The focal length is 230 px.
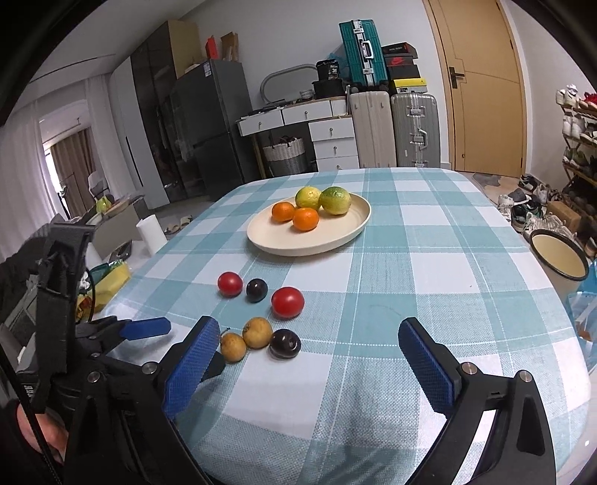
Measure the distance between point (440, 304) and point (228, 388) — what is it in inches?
8.70

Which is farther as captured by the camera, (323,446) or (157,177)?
(157,177)

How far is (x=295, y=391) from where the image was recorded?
0.165 m

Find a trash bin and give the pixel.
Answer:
(560, 257)

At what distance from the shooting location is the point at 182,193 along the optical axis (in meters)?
2.776

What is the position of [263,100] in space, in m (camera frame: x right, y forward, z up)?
(-0.504, 2.081, 1.749)

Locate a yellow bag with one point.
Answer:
(105, 280)

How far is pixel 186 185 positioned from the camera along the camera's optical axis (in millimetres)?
2684

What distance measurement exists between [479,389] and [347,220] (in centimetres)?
34.2

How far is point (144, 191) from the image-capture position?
9.149ft

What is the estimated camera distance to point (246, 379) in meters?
0.181

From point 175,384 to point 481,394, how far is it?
10.7 cm

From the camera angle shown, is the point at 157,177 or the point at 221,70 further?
the point at 157,177

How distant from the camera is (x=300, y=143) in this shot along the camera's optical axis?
192.5cm

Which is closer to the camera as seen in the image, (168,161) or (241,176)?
(241,176)

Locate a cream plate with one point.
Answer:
(336, 239)

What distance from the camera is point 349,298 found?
0.790 ft

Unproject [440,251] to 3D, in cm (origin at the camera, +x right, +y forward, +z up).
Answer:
(17.6, 27.1, 0.9)

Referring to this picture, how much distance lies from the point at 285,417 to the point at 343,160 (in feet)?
6.371

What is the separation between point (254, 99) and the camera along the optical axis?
210.0 centimetres

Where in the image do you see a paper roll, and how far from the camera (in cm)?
(151,231), 61.4 cm
